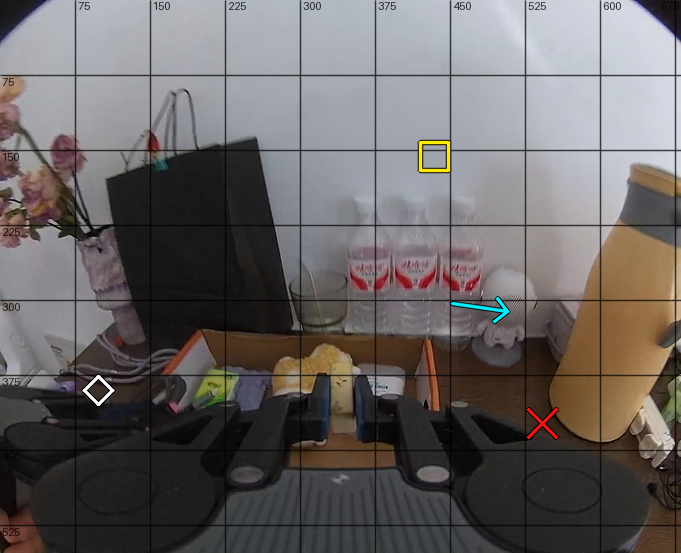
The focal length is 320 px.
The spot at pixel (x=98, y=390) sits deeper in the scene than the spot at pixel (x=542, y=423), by 4.1in.
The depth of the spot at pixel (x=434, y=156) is 14.4in.
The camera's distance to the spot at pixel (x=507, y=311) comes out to 15.0in.
